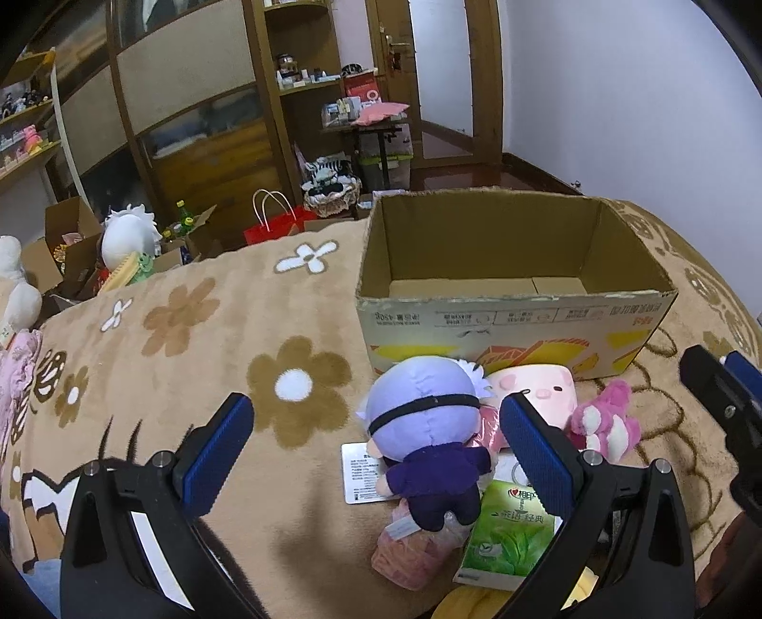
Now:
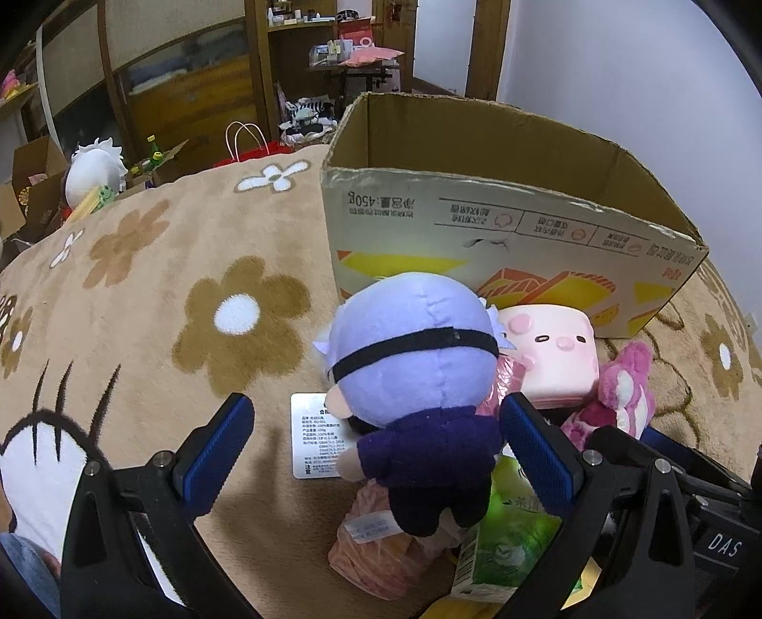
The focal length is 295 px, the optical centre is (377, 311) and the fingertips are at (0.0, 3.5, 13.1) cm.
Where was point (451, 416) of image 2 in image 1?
[440, 449]
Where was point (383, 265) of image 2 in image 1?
[402, 353]
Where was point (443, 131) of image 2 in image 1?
[446, 221]
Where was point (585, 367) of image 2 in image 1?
[560, 409]
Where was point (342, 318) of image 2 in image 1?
[372, 393]
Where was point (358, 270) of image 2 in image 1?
[385, 356]
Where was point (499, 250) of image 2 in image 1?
[484, 336]
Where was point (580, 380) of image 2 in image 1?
[556, 418]
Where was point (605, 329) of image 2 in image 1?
[591, 372]
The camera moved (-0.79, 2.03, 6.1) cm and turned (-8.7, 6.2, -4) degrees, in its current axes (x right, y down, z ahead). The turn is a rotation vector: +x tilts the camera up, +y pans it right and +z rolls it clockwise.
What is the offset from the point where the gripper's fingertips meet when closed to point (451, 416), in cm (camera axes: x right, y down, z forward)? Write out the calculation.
Same point in image 1: (440, 449)
Lens distortion: too large to triangulate
Depth by eye ≈ 9.1 cm
Right of the camera ≈ 2.4 cm
Down from the camera ≈ 3.5 cm
From the fingertips = (right, down, depth) − fingertips = (2.4, 3.5, 9.1) − (0.0, 3.5, 13.1) = (2.4, 0.0, -4.0) cm
Would closing now pinch that exact spot? maybe
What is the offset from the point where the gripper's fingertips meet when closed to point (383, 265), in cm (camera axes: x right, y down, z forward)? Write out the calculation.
Same point in image 1: (402, 353)
Lens distortion: small
Corrected for the turn = (402, 353) rotated by (8.7, -6.2, 4) degrees = (368, 308)
Parallax in y = 308 − 265 = 43 px
Pixels from centre = 308 − 311 = -3 px
Depth = (focal length × move down − pixels from centre × move ahead) / parallax = (295 × 2.03 − (-3) × 6.1) / 43 = (598.85 − (-18.3)) / 43 = 617.15 / 43 = 14.4 cm
Right of the camera = (x − centre x) × depth / focal length = (383 − 377) × 14.4 / 295 = 0.3 cm
Down from the camera = (y − centre y) × depth / focal length = (265 − 311) × 14.4 / 295 = -2.2 cm
From the fingertips = (right, down, depth) − fingertips = (0.3, -2.2, 14.4) − (0.0, 3.5, 13.1) = (0.3, -5.7, 1.3) cm
Would closing now pinch that exact spot? no
